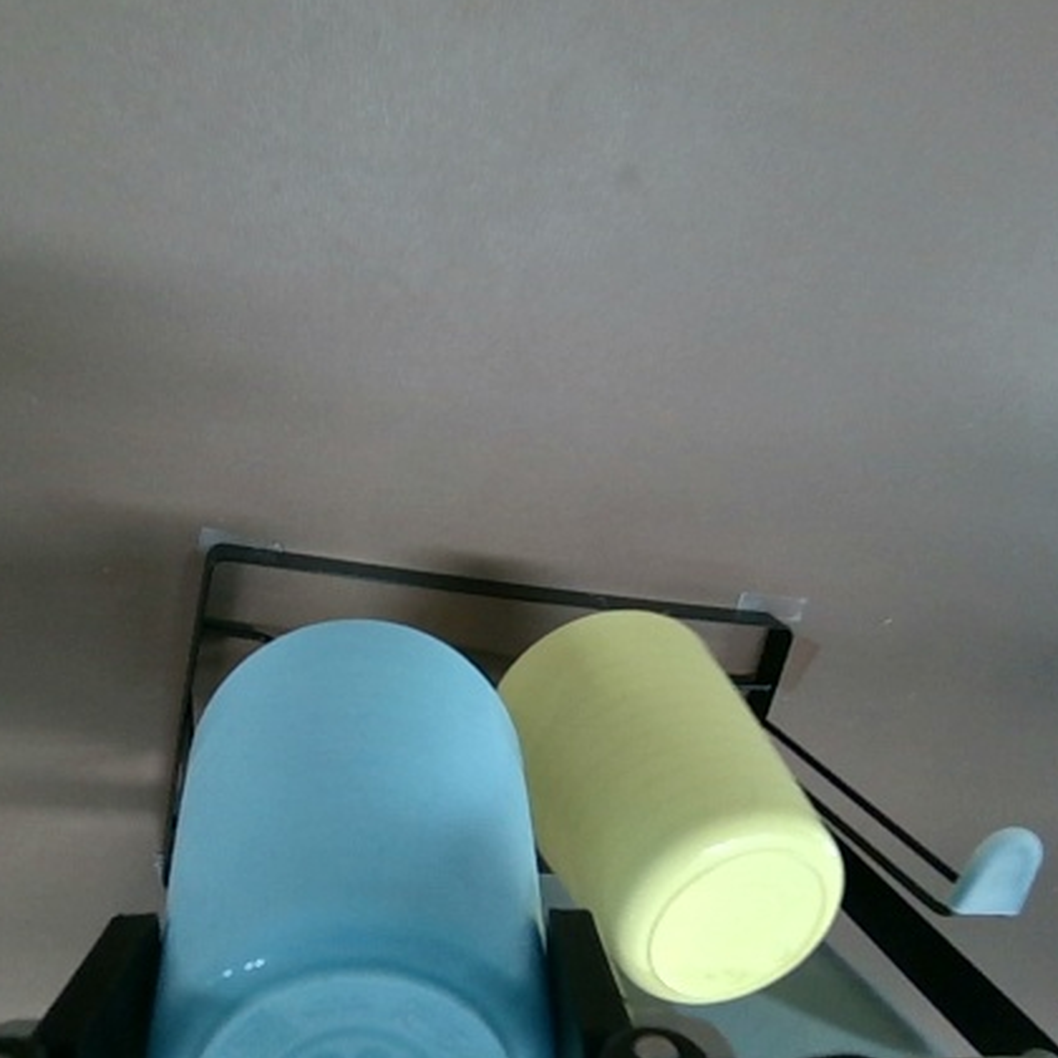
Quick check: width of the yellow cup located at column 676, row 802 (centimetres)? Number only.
6.5

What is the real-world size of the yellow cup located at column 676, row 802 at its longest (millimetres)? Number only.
107

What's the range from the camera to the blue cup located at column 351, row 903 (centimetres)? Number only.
12.9

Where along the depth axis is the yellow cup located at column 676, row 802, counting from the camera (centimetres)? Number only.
23.0

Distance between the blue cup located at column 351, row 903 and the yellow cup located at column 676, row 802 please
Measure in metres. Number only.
0.124

